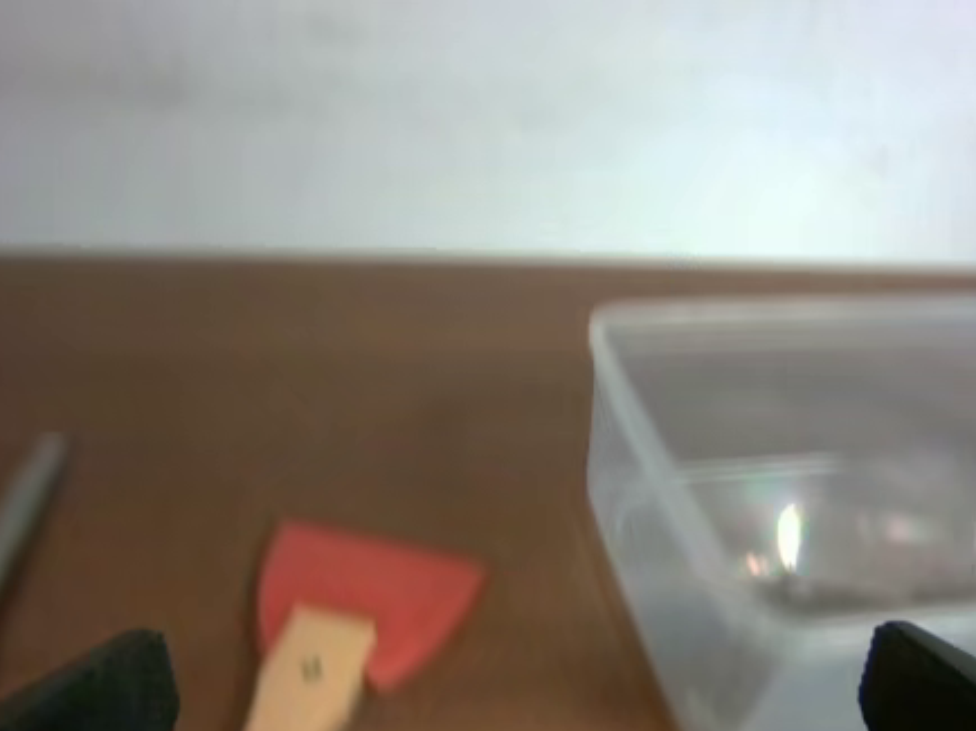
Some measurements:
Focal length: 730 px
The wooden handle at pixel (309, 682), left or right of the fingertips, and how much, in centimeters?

From here, 7.8 centimeters to the left.

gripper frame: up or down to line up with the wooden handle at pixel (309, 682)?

You'd move down.

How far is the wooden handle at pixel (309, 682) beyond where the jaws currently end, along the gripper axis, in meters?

That'd be 0.122 meters.

